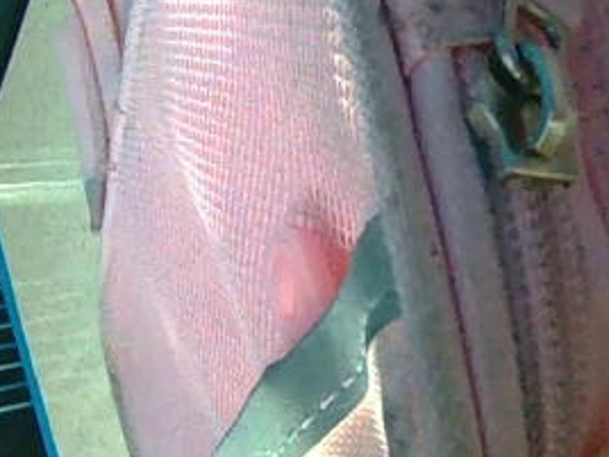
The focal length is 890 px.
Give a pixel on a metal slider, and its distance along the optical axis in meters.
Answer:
(528,105), 0.081 meters

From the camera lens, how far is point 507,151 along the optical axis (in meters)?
0.080

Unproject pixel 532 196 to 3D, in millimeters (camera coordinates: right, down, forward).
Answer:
(21, -3, 81)

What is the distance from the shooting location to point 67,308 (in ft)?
2.191

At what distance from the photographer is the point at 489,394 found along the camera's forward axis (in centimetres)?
7.5

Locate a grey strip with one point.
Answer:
[273, 419]

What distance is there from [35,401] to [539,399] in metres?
0.779

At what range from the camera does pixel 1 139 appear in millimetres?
748

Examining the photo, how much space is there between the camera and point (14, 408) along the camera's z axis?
820mm

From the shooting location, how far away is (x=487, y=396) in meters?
0.075

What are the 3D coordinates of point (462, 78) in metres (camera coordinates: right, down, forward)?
(0.015, -0.014, 0.082)

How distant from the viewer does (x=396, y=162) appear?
8.0 centimetres

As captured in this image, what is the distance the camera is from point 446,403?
0.244ft
